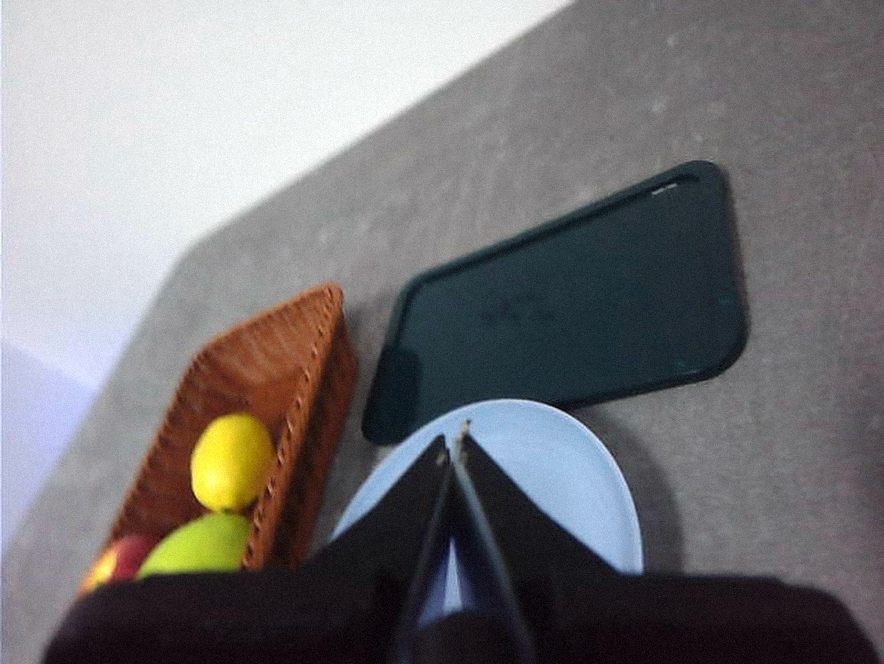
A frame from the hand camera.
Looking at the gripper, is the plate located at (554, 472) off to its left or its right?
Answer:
right
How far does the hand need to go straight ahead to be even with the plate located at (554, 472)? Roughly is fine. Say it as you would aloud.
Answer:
seven inches
